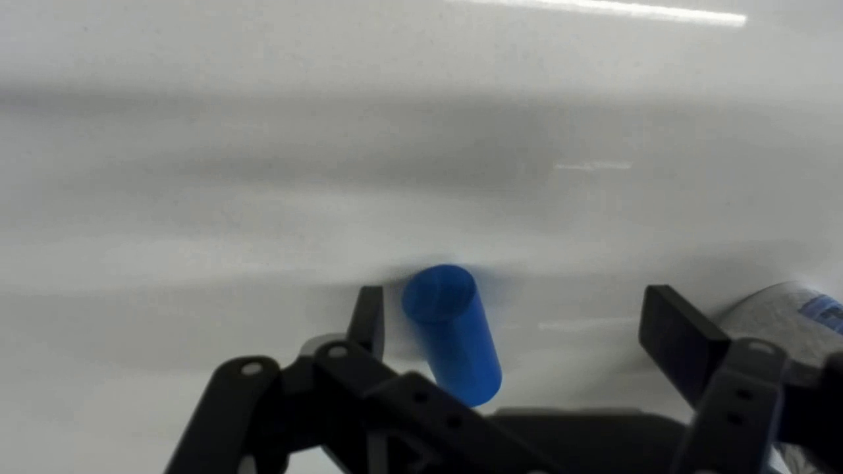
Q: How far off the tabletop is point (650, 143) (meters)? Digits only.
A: 0.000
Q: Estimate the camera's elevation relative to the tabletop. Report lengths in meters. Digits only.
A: 0.146
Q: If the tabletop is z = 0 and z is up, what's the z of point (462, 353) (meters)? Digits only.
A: 0.036
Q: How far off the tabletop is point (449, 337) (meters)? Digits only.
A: 0.035
